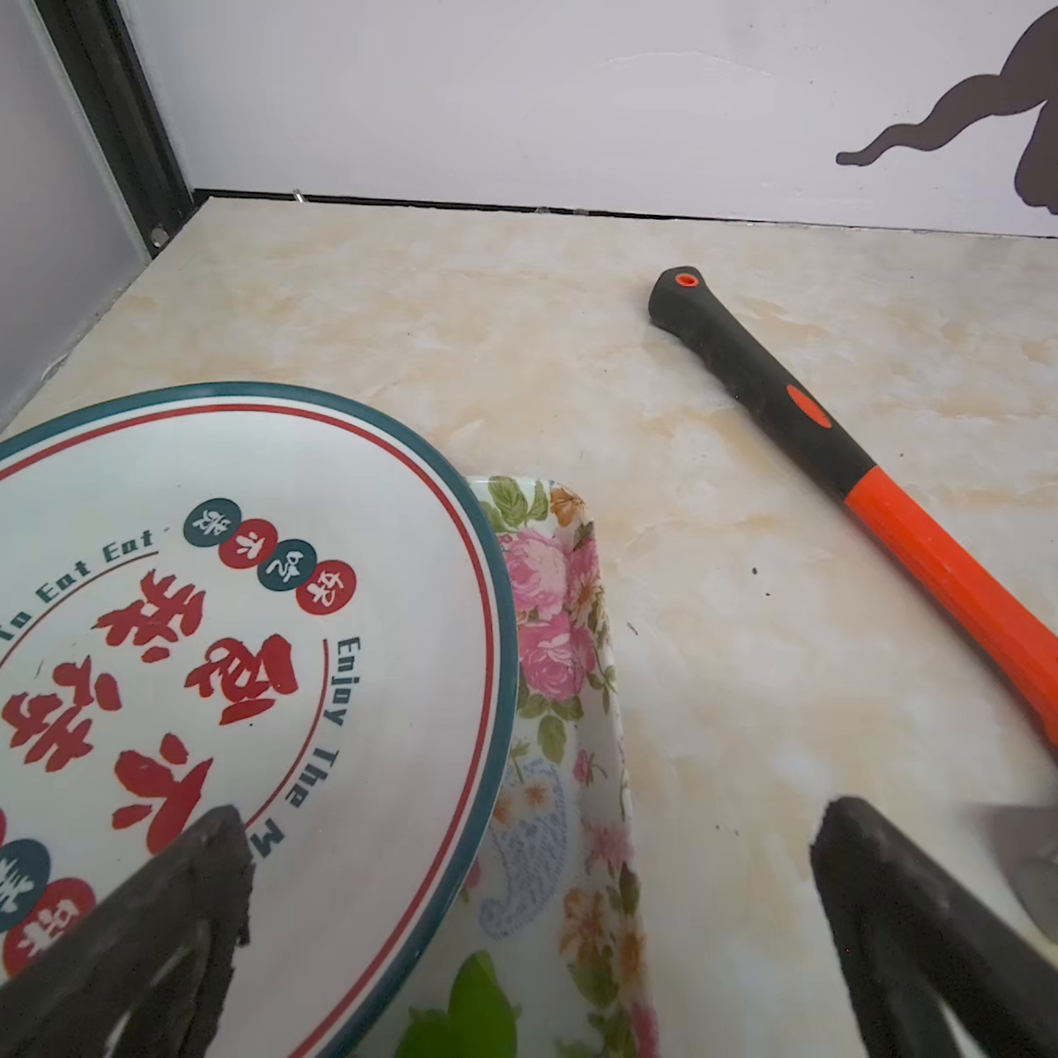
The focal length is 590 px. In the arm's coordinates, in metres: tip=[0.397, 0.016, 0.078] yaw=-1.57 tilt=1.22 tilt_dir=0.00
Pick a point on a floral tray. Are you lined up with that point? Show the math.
Floral tray: at (529, 979)
Going straight down, the gripper lands at: (522, 915)
Offset right in the picture ≈ 0.002 m
Offset up in the picture ≈ -0.011 m
Picture right, in the arm's axes = (cos(yaw), sin(yaw)) = (cos(-1.57), sin(-1.57)) = (0.001, -1.000)
Picture up, in the arm's axes = (-sin(yaw), cos(yaw)) = (1.000, 0.001)
Move = offset right × picture right + offset up × picture up = 0.002 × (0.001, -1.000) + (-0.011) × (1.000, 0.001) = (-0.011, -0.002) m
New position = tip + move = (0.397, 0.016) + (-0.011, -0.002) = (0.386, 0.014) m
Length of the move = √((-0.011)² + (-0.002)²) = 0.011 m
Lined up (within 0.02 m)? 0.011 < 0.02, so yes
